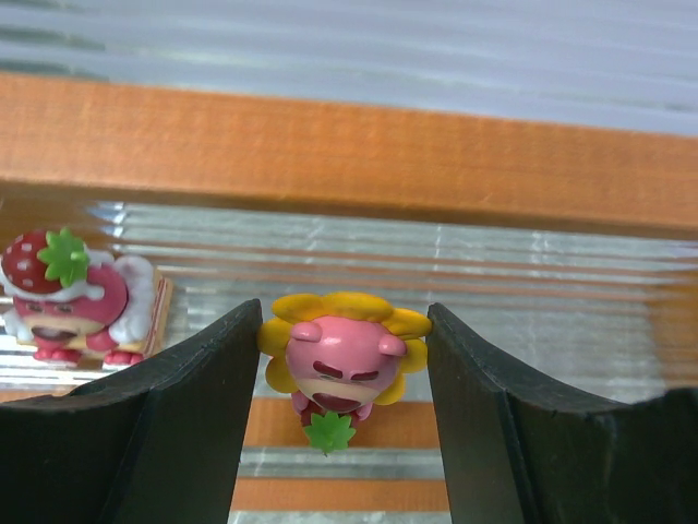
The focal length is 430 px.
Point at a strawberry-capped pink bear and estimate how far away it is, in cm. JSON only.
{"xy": [343, 348], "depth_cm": 12.5}
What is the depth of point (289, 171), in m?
0.075
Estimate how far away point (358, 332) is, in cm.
12.7
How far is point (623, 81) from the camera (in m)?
0.409
